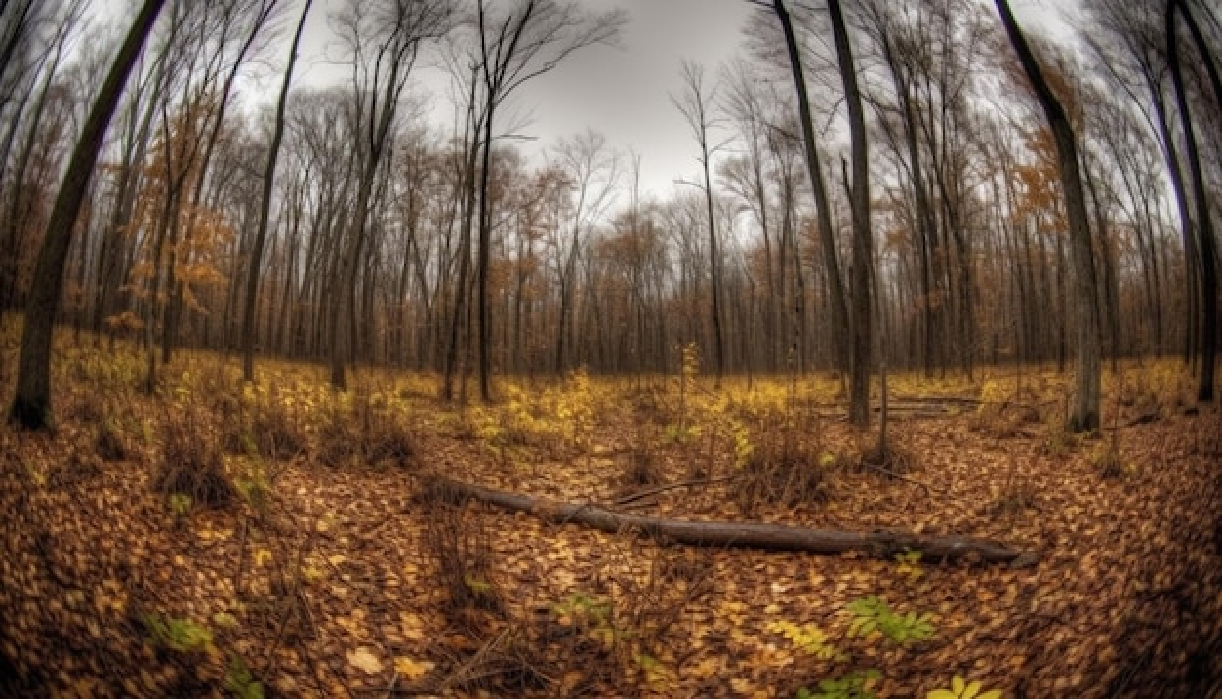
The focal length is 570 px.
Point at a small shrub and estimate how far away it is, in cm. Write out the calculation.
Position in the image: (459, 555)
Edges: (432, 487), (483, 610)
Span in pixels = √((483 − 432)² + (610 − 487)²) = 133 px
Actual span ≈ 72.3 cm
Depth = focal length × actual span / span in pixels = 570 × 72.3 / 133 = 309.9 cm
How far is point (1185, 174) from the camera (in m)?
2.355
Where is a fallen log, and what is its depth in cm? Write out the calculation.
Position in the image: (746, 532)
Edges: (430, 485), (1033, 561)
Span in pixels = √((1033 − 430)² + (561 − 485)²) = 608 px
Actual span ≈ 429.0 cm
Depth = focal length × actual span / span in pixels = 570 × 429.0 / 608 = 402.2 cm
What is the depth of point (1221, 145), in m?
2.287
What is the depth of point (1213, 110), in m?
2.308
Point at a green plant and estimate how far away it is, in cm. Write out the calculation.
Position in the image: (889, 621)
Edges: (846, 608), (934, 631)
Span in pixels = √((934 − 846)² + (631 − 608)²) = 91 px
Actual span ≈ 46.5 cm
Depth = focal length × actual span / span in pixels = 570 × 46.5 / 91 = 291.3 cm
